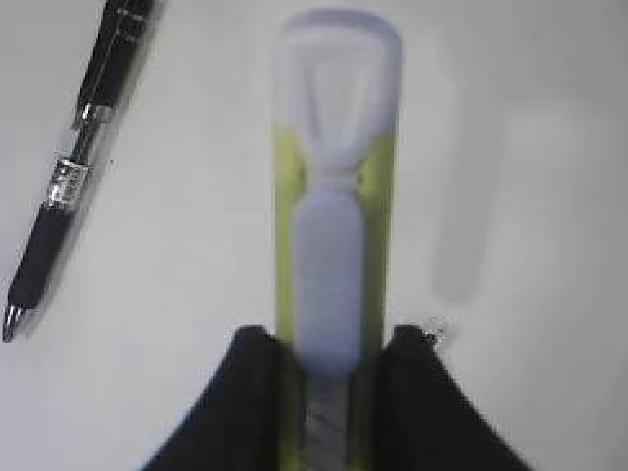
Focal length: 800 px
Q1. What is the true 3D distance from the spot at pixel column 566, row 251 to the spot at pixel column 403, row 92? Use a full sentence.
A1. The 3D distance between the spot at pixel column 566, row 251 and the spot at pixel column 403, row 92 comes to 7.1cm.

Q2. What is the depth value of the spot at pixel column 223, row 424? Use a full sentence.
A2. Looking through the camera, the spot at pixel column 223, row 424 is about 9.0cm away.

Q3. From the camera's point of view, is the spot at pixel column 486, row 223 or the spot at pixel column 123, row 197 farther away? Use a full sentence.
A3. Checking the spot at pixel column 123, row 197 against the spot at pixel column 486, row 223, the farther from the camera turns out to be the spot at pixel column 123, row 197.

